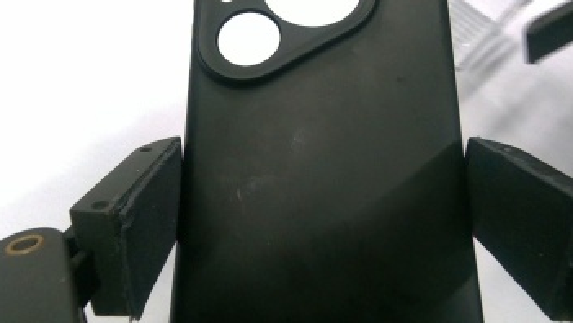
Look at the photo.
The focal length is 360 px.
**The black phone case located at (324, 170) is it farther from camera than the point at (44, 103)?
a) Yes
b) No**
b

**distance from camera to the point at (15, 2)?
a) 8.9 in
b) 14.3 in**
a

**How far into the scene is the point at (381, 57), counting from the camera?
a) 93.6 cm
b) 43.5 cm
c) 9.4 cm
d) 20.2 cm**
c

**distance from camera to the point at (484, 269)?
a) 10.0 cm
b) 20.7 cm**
b

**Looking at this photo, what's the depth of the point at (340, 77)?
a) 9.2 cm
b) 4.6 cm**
a

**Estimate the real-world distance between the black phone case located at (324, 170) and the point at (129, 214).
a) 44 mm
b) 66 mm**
a

